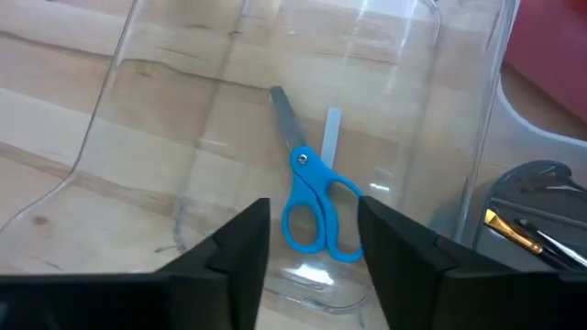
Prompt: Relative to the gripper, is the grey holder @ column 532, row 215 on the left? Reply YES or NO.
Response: NO

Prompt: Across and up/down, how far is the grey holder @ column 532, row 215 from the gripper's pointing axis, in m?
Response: right 0.133 metres and down 0.036 metres

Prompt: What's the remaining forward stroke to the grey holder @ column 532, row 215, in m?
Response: 0.060 metres

